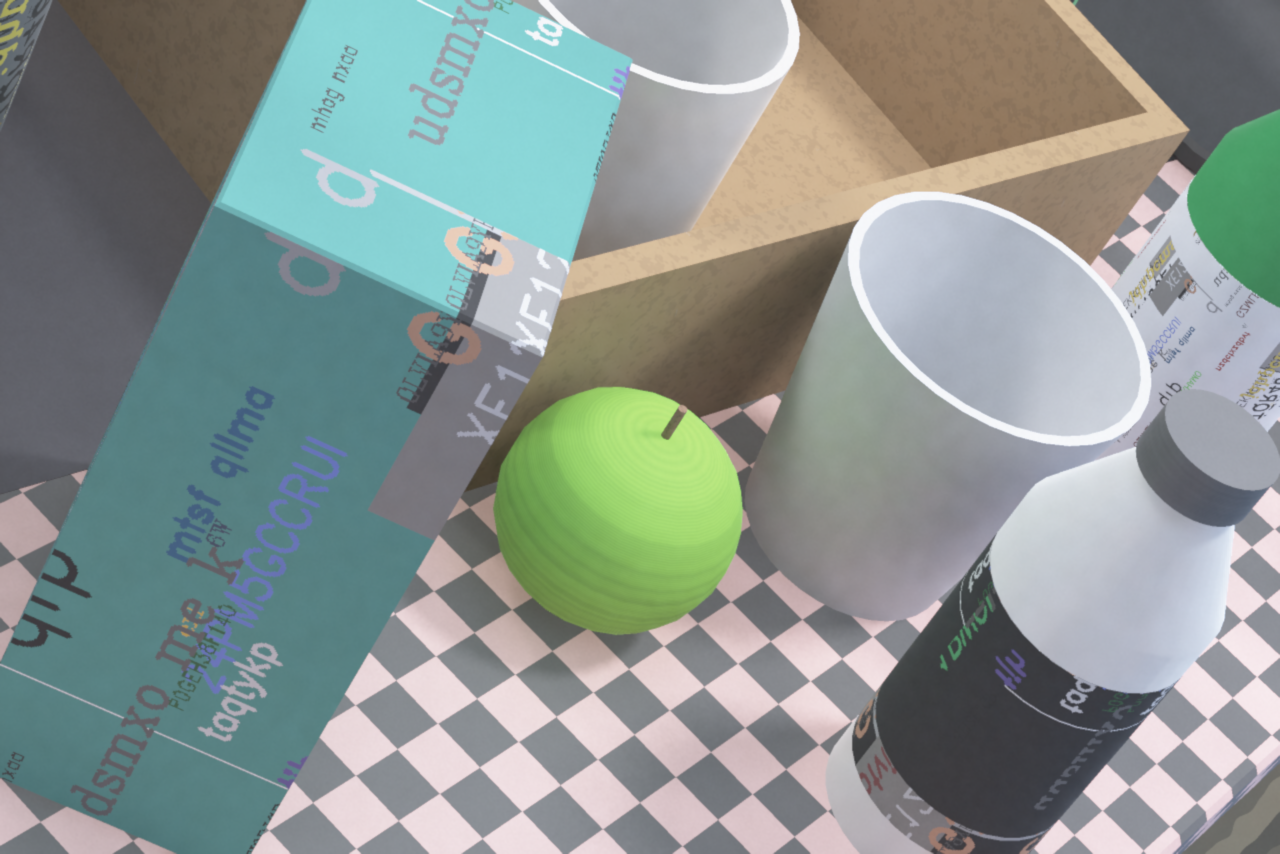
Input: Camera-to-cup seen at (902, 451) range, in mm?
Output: 806 millimeters
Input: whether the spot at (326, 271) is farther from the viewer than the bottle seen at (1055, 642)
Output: no
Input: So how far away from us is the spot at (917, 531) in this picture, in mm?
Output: 825 millimeters
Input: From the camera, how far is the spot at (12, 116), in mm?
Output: 849 millimeters
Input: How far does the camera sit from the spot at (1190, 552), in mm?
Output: 728 millimeters
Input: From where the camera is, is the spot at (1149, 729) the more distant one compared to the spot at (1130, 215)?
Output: no
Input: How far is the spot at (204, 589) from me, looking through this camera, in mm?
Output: 654 millimeters
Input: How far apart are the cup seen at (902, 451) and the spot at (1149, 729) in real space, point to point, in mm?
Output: 127 millimeters
